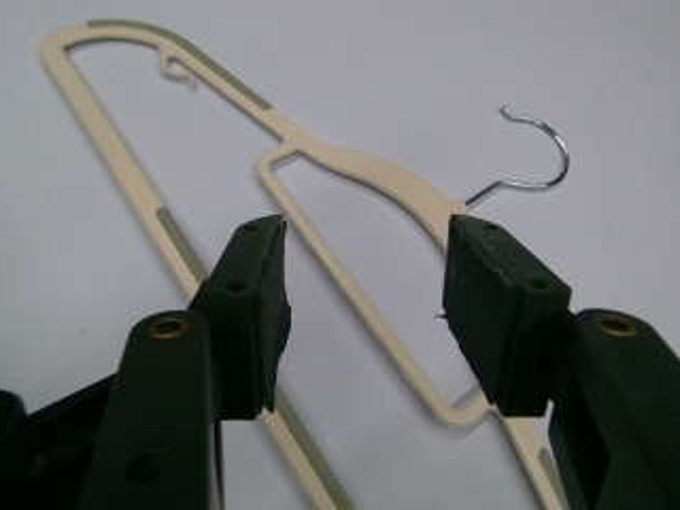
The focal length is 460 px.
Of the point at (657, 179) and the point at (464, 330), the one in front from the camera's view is the point at (464, 330).
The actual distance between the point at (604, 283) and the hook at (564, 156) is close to 7.5 cm.
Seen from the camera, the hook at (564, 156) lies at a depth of 25.6 cm.
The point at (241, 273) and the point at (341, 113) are 18.8 cm apart.
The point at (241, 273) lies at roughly 8.5 cm from the camera.
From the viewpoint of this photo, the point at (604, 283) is 22.6 cm away.
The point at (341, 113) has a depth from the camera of 25.4 cm.
